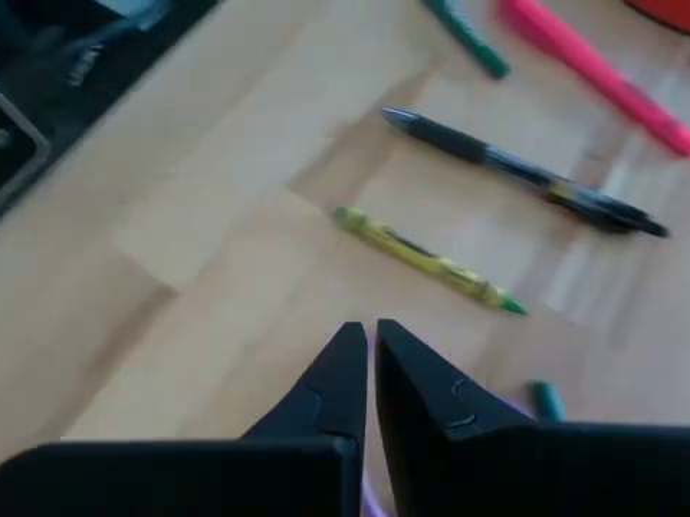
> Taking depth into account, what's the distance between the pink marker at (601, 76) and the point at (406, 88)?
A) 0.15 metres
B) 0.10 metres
B
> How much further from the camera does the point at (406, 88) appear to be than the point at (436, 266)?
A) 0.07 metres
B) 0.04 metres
B
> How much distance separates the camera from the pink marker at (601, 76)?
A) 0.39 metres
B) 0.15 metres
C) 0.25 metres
C
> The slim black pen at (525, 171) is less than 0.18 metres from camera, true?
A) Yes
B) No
B
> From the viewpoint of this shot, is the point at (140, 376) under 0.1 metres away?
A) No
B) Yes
A
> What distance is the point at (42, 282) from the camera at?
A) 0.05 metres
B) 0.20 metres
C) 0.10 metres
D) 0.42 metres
B
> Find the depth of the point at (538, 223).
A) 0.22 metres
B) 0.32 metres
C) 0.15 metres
A
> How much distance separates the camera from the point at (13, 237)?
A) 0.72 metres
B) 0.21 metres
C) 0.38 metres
B
